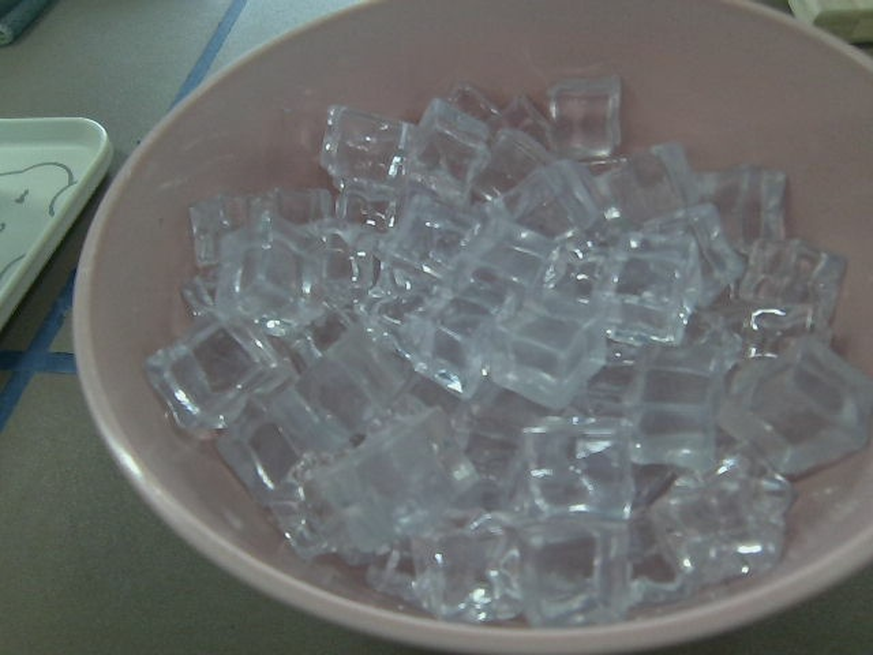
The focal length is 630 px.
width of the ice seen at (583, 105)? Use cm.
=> 2.3 cm.
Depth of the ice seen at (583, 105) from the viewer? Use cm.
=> 22.0 cm.
